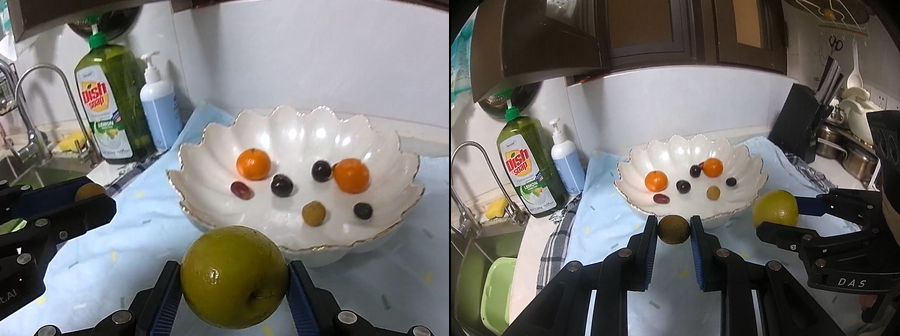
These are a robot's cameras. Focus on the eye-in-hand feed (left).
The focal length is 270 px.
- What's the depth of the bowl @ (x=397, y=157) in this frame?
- 274 mm
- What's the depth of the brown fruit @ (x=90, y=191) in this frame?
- 145 mm
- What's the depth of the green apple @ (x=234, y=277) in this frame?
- 96 mm
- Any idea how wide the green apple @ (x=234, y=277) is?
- 45 mm
